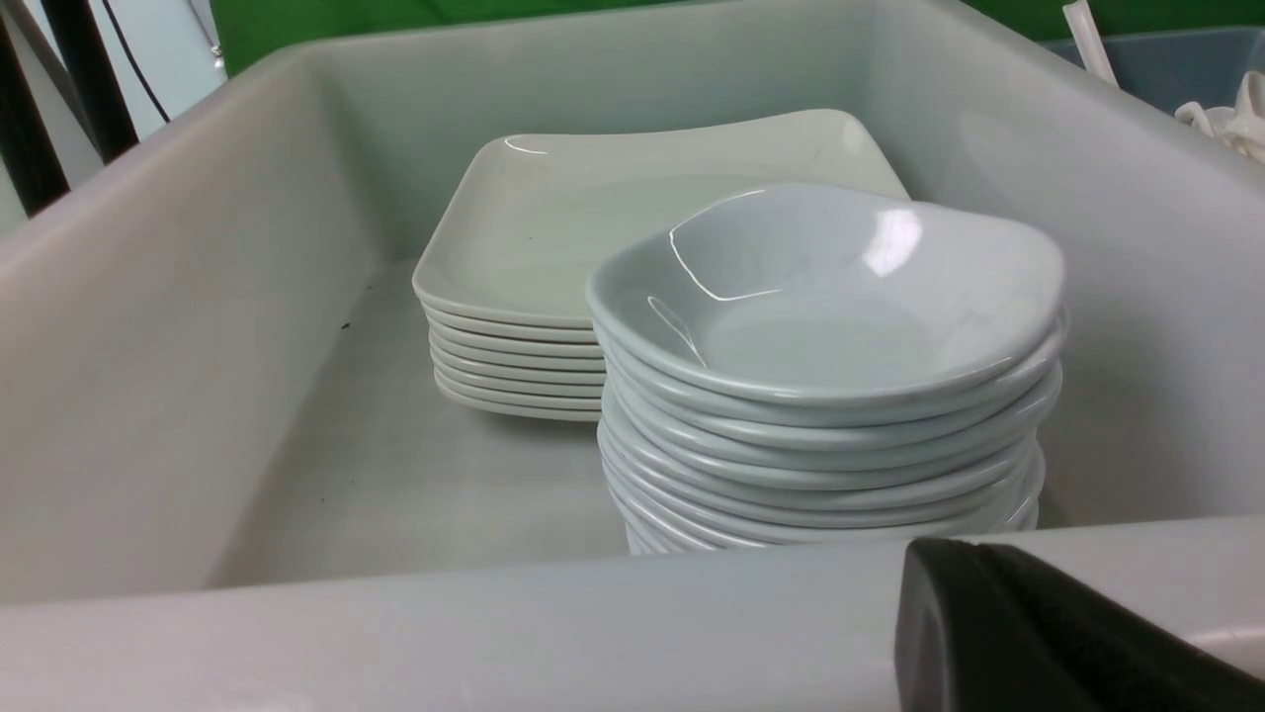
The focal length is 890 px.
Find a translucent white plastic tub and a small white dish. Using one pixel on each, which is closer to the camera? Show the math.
Translucent white plastic tub: at (239, 448), depth ≈ 40.4 cm
Small white dish: at (827, 295), depth ≈ 30.5 cm
Compare the depths: 30.5 < 40.4
Closer: small white dish
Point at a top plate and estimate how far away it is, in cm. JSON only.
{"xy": [564, 196], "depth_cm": 52.3}
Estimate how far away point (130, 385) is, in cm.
33.4
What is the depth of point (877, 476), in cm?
22.0
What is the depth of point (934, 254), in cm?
28.9
